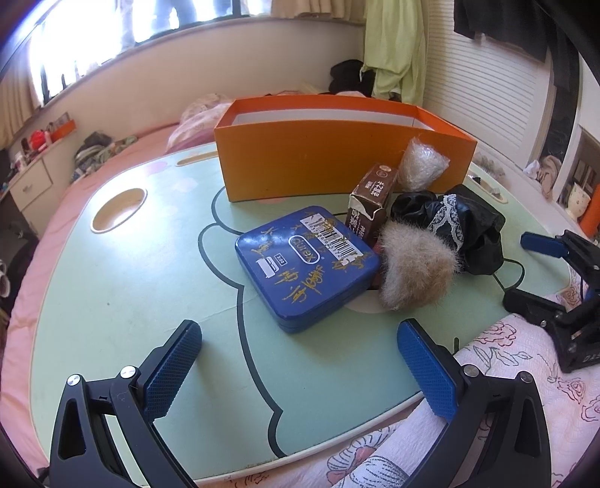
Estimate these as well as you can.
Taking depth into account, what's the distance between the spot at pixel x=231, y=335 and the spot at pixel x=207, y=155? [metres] 0.230 metres
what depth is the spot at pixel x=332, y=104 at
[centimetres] 21.2 centimetres
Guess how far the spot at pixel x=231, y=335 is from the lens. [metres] 0.103 metres
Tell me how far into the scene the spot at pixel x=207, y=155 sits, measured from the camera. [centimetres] 24.8 centimetres
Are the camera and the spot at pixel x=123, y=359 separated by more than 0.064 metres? yep
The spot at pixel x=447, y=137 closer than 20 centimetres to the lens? yep
